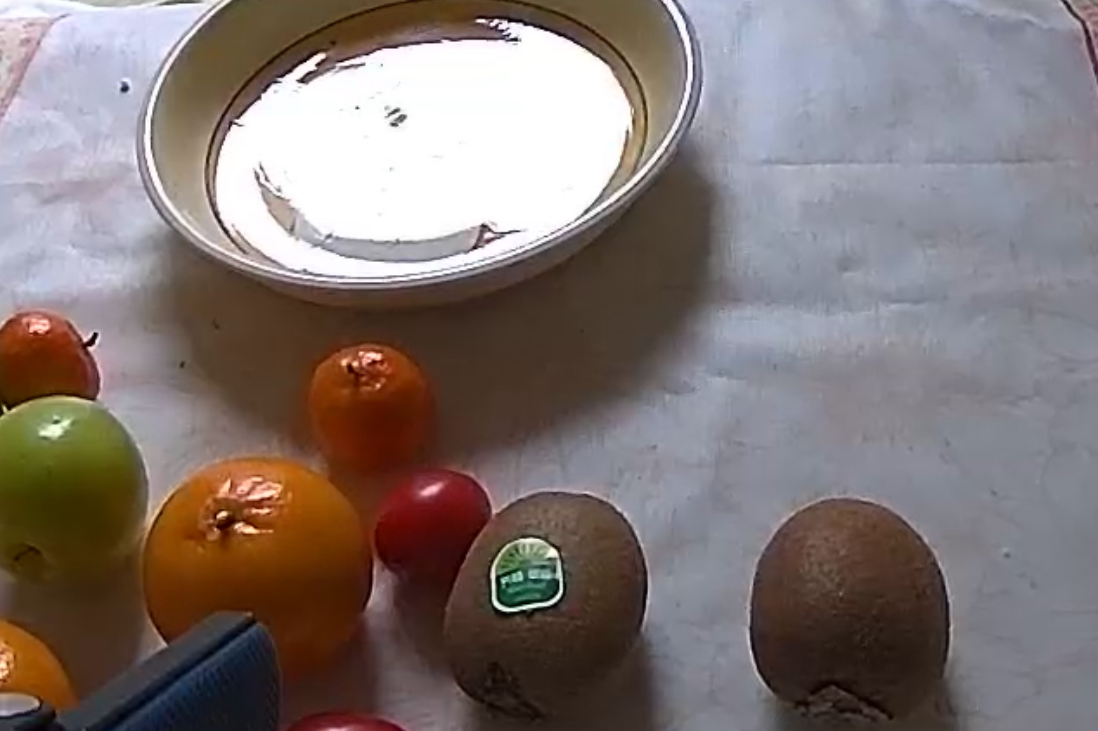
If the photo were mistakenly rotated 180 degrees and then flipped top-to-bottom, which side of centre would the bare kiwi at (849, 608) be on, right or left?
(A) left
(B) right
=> A
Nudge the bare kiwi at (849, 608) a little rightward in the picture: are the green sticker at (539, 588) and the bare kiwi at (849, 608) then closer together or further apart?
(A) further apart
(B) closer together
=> A
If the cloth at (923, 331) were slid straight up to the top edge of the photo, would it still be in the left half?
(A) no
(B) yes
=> A
